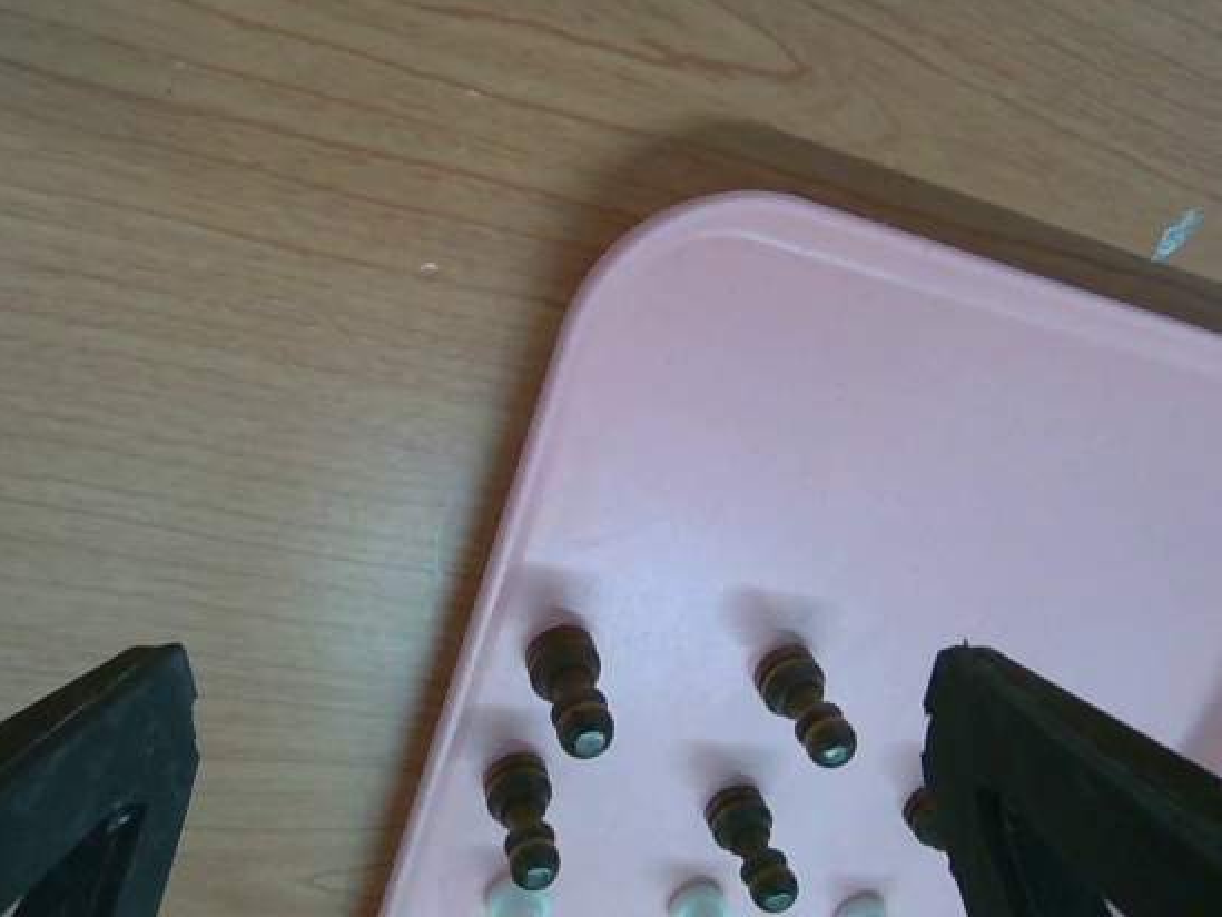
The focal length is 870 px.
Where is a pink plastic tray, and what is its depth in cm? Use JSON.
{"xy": [866, 439], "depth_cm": 18.9}
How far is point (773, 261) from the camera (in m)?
0.169
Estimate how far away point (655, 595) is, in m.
0.192
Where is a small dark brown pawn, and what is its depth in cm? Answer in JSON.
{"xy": [789, 673], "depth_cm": 19.9}
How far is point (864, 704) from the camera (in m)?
0.216
